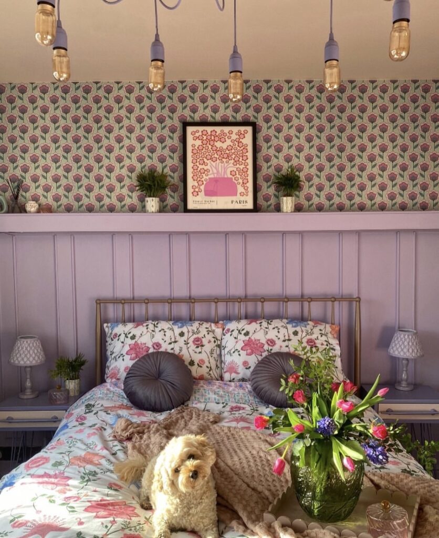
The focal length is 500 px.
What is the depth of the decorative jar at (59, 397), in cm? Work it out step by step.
Edge pixels: (48, 396), (68, 396)
Actual span: about 12.3 cm
Span in the image = 68 - 48 = 20 px
Distance from the camera = focal length * actual span / span in the image = 500 * 12.3 / 20 = 307.5 cm
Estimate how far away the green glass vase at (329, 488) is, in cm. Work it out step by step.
Edge pixels: (327, 442), (327, 523)
Actual span: about 22.9 cm
Span in the image = 523 - 442 = 81 px
Distance from the camera = focal length * actual span / span in the image = 500 * 22.9 / 81 = 141.4 cm
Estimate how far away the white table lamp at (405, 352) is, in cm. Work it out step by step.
Edge pixels: (399, 328), (411, 390)
Actual span: about 39.4 cm
Span in the image = sqrt((411 - 399)^2 + (390 - 328)^2) = 63 px
Distance from the camera = focal length * actual span / span in the image = 500 * 39.4 / 63 = 312.7 cm
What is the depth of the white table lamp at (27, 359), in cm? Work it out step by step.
Edge pixels: (19, 336), (36, 396)
Actual span: about 39.1 cm
Span in the image = sqrt((36 - 19)^2 + (396 - 336)^2) = 62 px
Distance from the camera = focal length * actual span / span in the image = 500 * 39.1 / 62 = 315.3 cm
